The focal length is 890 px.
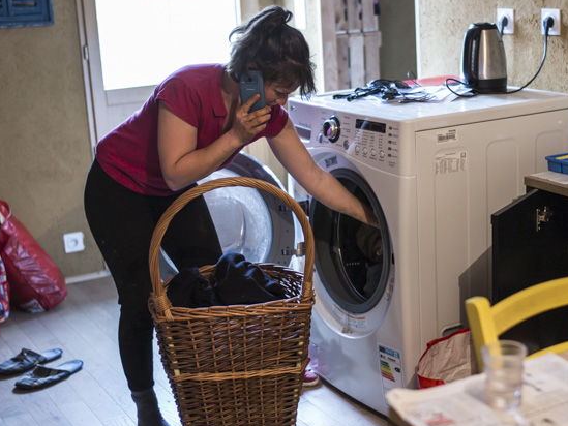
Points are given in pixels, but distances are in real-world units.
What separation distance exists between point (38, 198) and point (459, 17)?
2.16 metres

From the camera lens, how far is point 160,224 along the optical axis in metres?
2.27

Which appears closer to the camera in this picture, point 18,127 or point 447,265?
point 447,265

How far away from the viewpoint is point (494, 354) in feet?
4.25

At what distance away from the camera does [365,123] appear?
2616mm

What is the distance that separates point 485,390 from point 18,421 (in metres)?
2.11

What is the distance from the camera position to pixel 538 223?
8.28 ft

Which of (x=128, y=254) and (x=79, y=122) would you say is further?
(x=79, y=122)

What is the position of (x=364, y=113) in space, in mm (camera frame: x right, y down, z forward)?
(241, -298, 2647)

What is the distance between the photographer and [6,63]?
413 centimetres

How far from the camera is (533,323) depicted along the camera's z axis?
271cm

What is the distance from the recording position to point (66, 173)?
14.2ft

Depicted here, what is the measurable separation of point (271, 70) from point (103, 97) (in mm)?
2228

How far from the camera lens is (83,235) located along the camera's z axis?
4.43 m

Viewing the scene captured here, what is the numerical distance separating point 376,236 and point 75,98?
80.9 inches

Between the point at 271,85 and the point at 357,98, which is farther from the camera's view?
the point at 357,98

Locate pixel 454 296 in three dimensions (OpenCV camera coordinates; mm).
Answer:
(519, 254, 2676)

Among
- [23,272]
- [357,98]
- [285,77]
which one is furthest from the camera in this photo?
[23,272]

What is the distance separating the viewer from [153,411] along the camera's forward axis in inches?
108

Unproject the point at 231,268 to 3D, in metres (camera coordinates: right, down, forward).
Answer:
(-0.14, 0.15, 2.48)

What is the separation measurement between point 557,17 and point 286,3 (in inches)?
76.6

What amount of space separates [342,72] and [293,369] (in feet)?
7.89

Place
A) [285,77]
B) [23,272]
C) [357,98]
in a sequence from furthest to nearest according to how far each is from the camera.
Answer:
[23,272]
[357,98]
[285,77]
